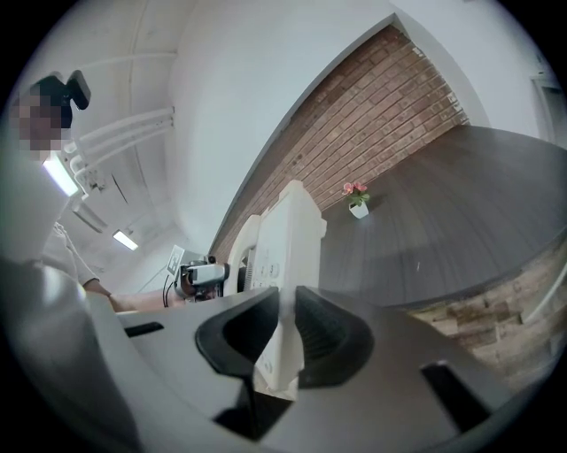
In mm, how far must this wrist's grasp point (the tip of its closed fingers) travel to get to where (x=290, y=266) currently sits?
20

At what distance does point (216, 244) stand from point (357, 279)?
333.9cm

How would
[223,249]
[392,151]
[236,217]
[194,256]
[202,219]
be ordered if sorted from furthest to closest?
[223,249]
[202,219]
[236,217]
[392,151]
[194,256]

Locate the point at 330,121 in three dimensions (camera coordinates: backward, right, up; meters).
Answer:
(-0.696, 0.270, 0.632)

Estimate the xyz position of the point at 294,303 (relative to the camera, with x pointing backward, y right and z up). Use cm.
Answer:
(-10.9, 0.6, -7.3)

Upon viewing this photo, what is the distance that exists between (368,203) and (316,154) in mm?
506

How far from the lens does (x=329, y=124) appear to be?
0.711 metres

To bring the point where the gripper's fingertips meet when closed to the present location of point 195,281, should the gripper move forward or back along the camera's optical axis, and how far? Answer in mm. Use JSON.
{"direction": "forward", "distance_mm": 81}

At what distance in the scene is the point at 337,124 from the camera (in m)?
0.687

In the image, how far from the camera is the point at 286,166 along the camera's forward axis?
103.2 cm

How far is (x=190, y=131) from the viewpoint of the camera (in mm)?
1092

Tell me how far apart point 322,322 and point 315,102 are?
40.07 inches

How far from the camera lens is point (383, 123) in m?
0.559

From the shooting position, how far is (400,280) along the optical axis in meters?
0.230

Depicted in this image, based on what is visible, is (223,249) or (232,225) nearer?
(232,225)

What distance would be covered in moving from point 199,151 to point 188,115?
424mm

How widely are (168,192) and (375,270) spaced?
380.7cm

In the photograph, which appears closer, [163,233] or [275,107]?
[275,107]

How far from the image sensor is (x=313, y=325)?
8.3 cm

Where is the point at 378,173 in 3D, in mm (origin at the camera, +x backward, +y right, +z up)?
(-736, 585, 316)

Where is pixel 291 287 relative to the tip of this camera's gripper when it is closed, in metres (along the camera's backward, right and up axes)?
(-0.006, 0.011, -0.004)

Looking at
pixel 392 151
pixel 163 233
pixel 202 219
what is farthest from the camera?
pixel 163 233

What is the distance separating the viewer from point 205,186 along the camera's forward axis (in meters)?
1.522

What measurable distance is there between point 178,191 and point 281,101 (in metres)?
2.535

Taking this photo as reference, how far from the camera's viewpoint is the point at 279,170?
1081 mm

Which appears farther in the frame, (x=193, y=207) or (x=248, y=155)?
(x=193, y=207)

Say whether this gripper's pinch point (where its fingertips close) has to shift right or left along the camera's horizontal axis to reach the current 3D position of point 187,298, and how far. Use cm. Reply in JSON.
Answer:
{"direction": "left", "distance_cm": 18.6}
